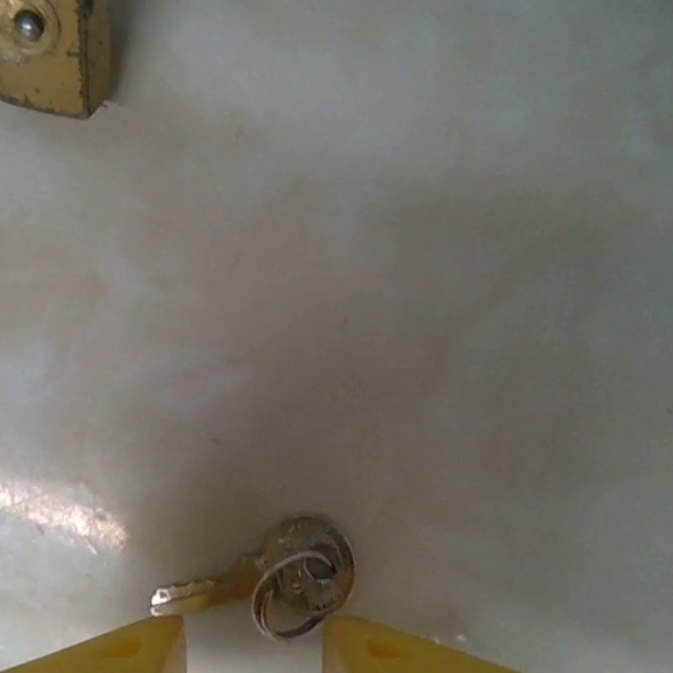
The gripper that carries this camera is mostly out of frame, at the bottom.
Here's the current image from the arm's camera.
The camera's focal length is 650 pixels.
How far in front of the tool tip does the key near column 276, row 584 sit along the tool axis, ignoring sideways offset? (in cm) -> 1.1 centimeters.
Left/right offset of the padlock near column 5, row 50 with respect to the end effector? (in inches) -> 1.2 inches to the left.
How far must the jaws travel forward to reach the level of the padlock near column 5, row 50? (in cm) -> 2.0 centimeters.
